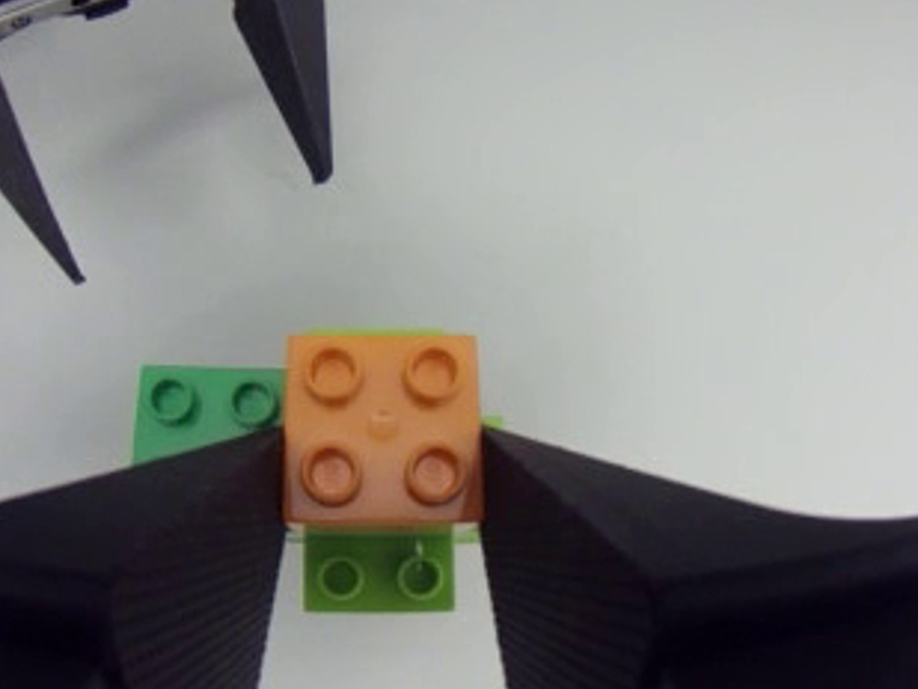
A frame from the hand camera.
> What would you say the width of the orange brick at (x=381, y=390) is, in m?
0.032 meters
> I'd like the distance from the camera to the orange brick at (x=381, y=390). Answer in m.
0.111 meters or so.
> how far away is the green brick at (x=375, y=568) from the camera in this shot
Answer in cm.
The depth is 12.7 centimeters.
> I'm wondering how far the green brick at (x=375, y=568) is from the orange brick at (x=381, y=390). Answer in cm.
Roughly 4.4 centimeters in a straight line.
